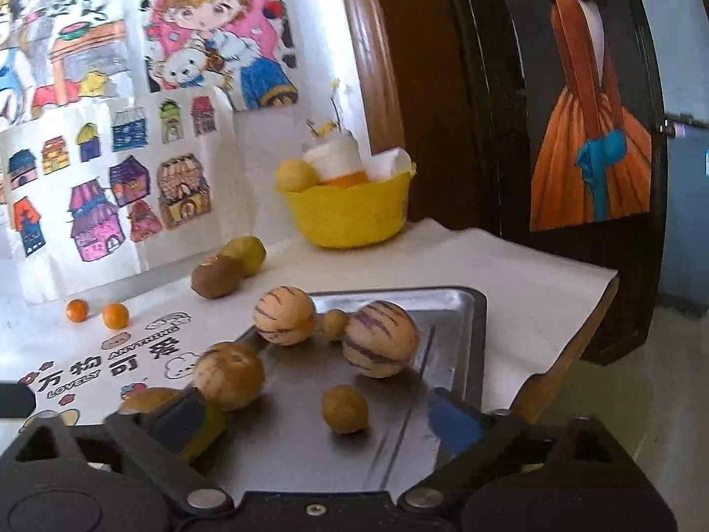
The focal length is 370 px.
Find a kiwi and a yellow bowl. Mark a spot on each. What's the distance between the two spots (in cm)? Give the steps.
Kiwi: at (217, 277), depth ~ 43.0 cm
Yellow bowl: at (362, 214), depth ~ 47.5 cm
Difference in the image plane ~ 19.8 cm
Depth difference = 47.5 - 43.0 = 4.5 cm
Straight-line distance = sqrt(difference in the image plane**2 + depth difference**2) = sqrt(19.8**2 + 4.5**2) = 20.3 cm
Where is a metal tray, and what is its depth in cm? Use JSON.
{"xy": [277, 445], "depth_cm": 21.1}
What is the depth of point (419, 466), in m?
0.17
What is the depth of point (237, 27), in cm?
47.1
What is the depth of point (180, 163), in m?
0.49
